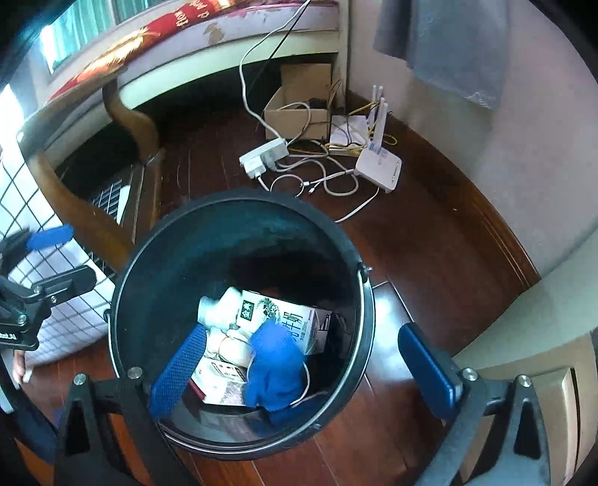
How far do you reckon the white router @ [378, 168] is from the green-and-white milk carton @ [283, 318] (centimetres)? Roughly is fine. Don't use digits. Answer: Forty-five centimetres.
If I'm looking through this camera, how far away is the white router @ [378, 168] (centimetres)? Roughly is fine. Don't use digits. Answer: Fifty-two centimetres.
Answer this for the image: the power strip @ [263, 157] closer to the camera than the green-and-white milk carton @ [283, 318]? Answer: Nope.
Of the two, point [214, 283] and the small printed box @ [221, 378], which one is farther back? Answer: Point [214, 283].
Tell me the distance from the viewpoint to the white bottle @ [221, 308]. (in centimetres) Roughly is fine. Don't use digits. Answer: Thirty centimetres.
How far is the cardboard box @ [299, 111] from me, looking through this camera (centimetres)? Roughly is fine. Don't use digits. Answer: Fifty-eight centimetres.
